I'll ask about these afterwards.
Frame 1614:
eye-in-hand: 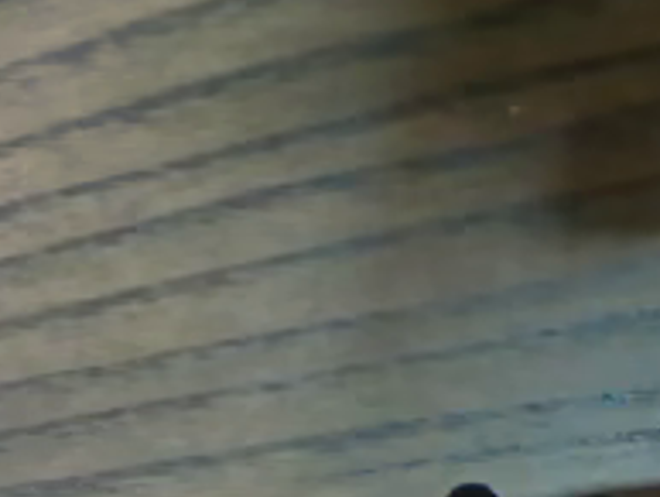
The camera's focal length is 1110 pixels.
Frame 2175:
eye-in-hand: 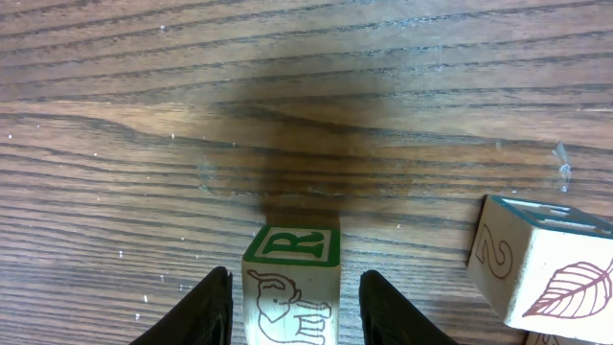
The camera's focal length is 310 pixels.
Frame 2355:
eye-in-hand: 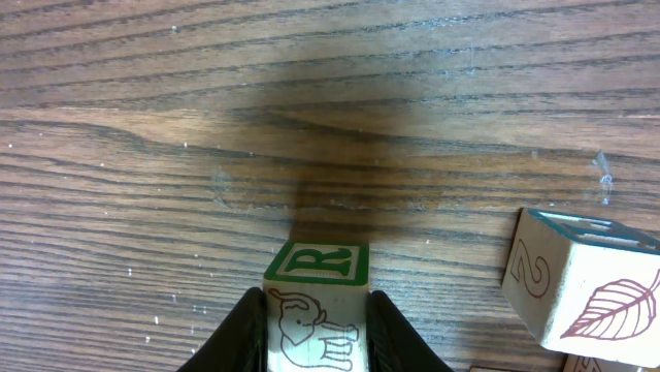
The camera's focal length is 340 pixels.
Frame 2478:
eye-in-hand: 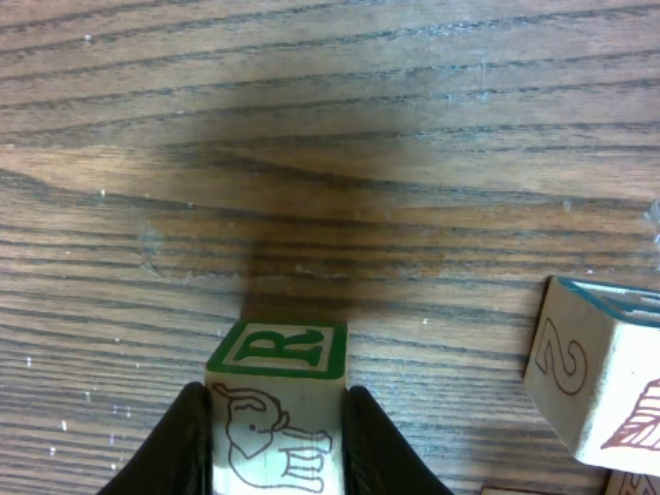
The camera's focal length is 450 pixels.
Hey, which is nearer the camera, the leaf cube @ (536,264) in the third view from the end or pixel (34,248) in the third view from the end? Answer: The leaf cube @ (536,264) in the third view from the end.
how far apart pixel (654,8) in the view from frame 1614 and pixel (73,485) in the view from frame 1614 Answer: Approximately 95 mm.
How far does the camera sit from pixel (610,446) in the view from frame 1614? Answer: Approximately 129 mm.
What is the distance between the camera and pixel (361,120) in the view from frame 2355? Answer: Approximately 109 mm.
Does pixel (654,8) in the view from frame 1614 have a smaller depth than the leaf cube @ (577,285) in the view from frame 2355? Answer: No.
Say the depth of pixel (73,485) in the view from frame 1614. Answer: Approximately 154 mm.
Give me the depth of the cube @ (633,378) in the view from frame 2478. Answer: Approximately 87 mm.
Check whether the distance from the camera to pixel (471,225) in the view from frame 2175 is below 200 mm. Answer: Yes.
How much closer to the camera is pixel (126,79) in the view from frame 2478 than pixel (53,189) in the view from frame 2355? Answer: 22 mm.
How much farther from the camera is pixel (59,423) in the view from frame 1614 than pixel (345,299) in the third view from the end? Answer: 27 mm.
